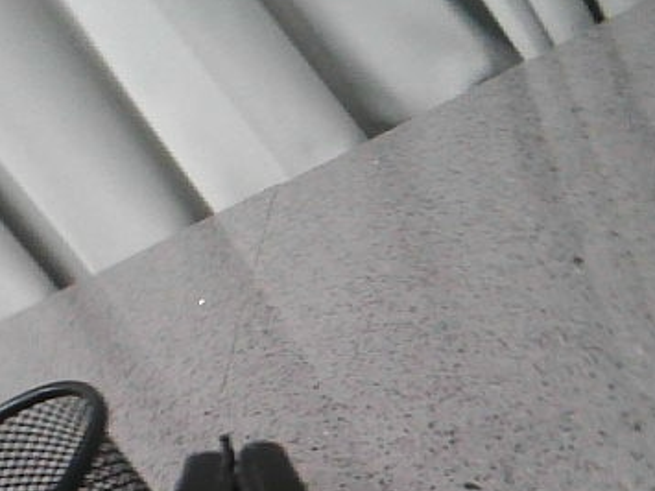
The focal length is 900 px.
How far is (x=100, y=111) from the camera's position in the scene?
0.662 meters

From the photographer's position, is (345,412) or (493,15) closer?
(345,412)

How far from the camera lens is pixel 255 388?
0.429 m

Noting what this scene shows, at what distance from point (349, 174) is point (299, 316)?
0.513 ft

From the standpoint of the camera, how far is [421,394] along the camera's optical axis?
0.358 m

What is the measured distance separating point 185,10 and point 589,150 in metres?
0.285

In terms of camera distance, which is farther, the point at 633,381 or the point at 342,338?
the point at 342,338

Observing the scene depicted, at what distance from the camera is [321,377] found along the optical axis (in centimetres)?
40.6

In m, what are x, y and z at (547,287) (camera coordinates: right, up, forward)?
(0.088, -0.017, 0.377)

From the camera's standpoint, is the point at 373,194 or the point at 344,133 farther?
the point at 344,133

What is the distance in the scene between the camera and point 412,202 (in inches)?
20.26

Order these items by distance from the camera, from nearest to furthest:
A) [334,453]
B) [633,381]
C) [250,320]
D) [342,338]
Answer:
[633,381] < [334,453] < [342,338] < [250,320]

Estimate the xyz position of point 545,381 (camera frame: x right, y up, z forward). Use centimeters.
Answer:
(7.6, -4.8, 32.8)

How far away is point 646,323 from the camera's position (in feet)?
1.074

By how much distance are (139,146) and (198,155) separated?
5.0 centimetres

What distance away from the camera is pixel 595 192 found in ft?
1.381

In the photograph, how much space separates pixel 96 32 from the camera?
0.628 meters

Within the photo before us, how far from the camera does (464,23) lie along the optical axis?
0.637 m

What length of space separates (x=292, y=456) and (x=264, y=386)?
63 millimetres

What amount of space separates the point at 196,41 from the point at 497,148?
0.222 metres

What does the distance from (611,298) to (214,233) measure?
34.4cm

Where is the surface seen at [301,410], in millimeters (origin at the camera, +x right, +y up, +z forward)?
(-11, -72, 391)

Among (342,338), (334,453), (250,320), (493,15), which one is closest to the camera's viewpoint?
(334,453)
